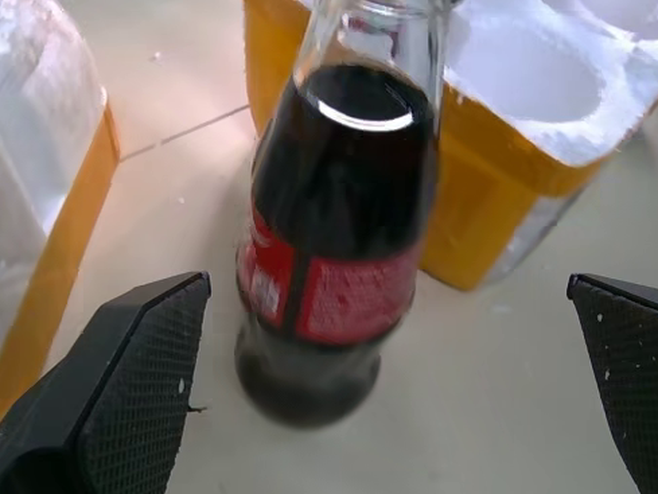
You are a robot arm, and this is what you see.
hey which is further back, the crate near <503, 179> or the surface at <357, 61>
The crate near <503, 179>.
hey which is further back, the surface at <368, 63> or the surface at <277, 369>
The surface at <277, 369>.
hey which is further back, the surface at <89, 171> or the surface at <326, 404>
The surface at <89, 171>.
